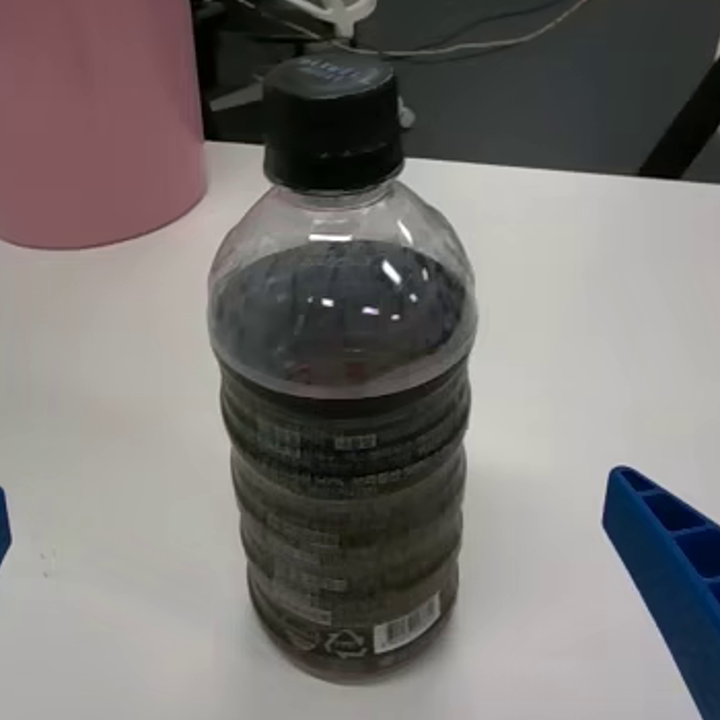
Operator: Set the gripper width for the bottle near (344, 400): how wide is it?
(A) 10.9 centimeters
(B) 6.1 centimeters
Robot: (B)
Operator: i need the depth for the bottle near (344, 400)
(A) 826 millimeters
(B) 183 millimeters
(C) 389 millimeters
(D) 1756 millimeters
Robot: (B)
